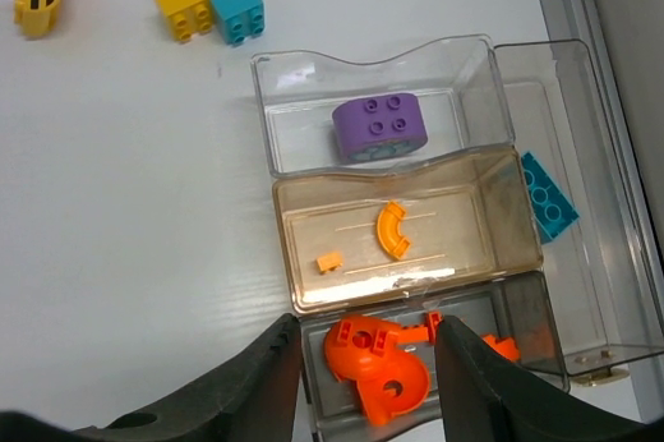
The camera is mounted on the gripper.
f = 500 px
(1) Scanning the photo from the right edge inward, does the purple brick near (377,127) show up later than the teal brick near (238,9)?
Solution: no
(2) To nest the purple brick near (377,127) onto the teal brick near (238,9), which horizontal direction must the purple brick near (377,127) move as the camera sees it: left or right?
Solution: left
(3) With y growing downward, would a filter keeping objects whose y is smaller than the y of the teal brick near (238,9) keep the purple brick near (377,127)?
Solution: no
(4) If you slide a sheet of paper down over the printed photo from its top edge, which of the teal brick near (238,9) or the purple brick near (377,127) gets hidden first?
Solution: the teal brick
